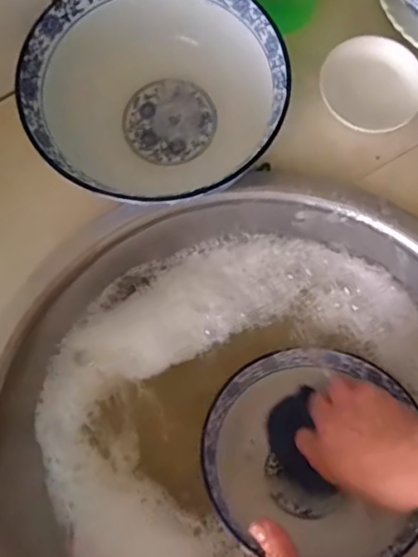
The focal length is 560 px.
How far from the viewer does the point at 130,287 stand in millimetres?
552

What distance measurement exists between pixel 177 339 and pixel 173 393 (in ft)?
0.17

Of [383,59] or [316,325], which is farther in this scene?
[316,325]

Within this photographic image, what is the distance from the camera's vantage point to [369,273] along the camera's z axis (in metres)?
0.52

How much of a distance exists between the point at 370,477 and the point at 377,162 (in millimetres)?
265

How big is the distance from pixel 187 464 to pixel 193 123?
1.021ft

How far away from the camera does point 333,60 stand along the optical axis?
476 mm

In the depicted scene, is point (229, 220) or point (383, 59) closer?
point (383, 59)

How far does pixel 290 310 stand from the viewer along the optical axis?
0.54 metres

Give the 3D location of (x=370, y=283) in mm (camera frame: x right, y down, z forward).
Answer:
(157, 5, 525)

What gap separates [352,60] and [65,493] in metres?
0.47

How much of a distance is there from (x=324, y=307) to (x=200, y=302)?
0.12 metres

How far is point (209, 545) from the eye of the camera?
50.6cm

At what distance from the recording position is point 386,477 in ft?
1.34

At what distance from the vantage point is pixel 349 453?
1.435ft

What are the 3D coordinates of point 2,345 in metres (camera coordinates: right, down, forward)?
(-0.165, 0.053, 0.470)

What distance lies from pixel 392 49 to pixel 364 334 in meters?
0.26

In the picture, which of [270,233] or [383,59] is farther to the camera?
[270,233]

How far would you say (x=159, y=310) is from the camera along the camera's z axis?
53.2 cm

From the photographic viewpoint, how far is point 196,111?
1.592 ft

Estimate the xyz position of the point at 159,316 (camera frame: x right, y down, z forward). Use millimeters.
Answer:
(-45, 35, 531)
